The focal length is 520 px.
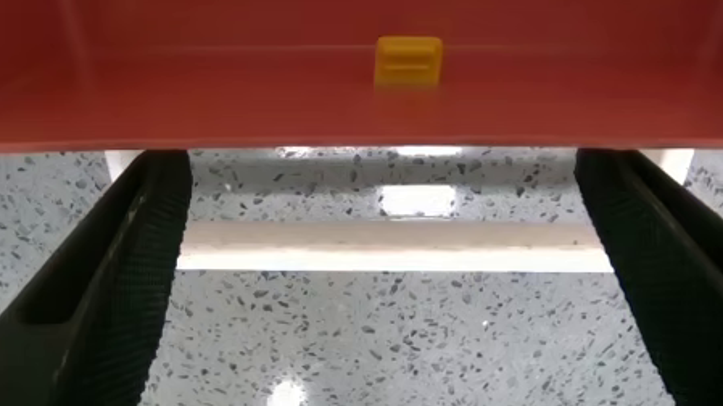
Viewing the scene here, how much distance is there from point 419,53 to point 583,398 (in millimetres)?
175

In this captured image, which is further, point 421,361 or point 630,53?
point 421,361

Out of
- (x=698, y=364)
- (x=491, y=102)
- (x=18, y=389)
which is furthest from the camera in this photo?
(x=491, y=102)

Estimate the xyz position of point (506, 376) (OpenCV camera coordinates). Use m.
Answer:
(0.058, 0.069, 0.215)

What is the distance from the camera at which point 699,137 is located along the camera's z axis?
0.309ft

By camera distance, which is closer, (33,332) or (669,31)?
(33,332)

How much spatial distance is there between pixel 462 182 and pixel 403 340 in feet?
0.229

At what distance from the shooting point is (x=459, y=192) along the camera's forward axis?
17.6 cm

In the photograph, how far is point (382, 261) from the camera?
0.487 ft

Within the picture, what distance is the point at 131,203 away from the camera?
0.303 ft

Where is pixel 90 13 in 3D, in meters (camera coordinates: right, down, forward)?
(-0.078, -0.054, 0.143)

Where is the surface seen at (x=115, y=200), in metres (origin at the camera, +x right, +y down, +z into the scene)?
(-0.044, 0.000, 0.091)

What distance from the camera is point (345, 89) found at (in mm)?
118

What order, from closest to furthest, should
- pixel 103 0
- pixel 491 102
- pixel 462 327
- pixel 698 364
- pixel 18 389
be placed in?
pixel 18 389
pixel 698 364
pixel 491 102
pixel 103 0
pixel 462 327

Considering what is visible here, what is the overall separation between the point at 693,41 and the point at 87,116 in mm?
163

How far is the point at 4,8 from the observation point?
11.6 cm

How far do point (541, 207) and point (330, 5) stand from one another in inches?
3.81

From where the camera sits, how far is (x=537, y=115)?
104mm

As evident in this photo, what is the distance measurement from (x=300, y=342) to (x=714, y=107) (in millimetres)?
155

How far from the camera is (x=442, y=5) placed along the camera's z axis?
147mm

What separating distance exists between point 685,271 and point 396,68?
0.224 ft

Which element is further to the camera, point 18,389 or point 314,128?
point 314,128

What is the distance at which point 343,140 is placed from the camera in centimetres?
9.3
